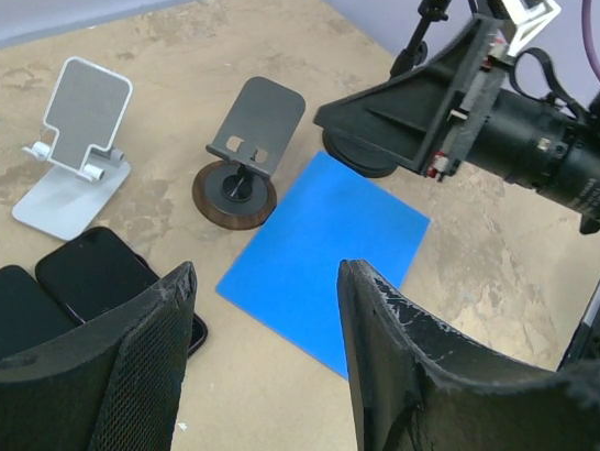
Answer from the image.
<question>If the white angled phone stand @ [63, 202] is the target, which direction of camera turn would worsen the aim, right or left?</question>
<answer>Right.</answer>
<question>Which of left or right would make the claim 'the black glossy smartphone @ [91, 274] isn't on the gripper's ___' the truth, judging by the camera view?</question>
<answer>Right.</answer>
